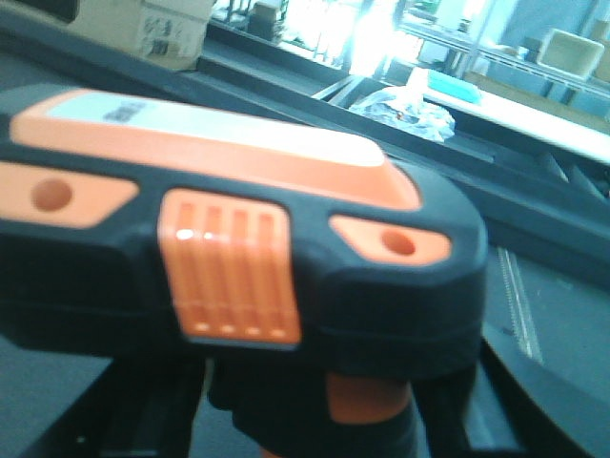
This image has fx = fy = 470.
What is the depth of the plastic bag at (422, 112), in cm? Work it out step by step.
Actual size ~ 27.7 cm
Opposite edges: (371, 94), (454, 124)
Apparent size = sqrt((454 - 371)**2 + (124 - 94)**2) = 88 px
Distance = focal length * actual size / apparent size = 470 * 27.7 / 88 = 147.9 cm
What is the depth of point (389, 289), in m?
0.07
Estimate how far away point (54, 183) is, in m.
0.07
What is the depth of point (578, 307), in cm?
66.1
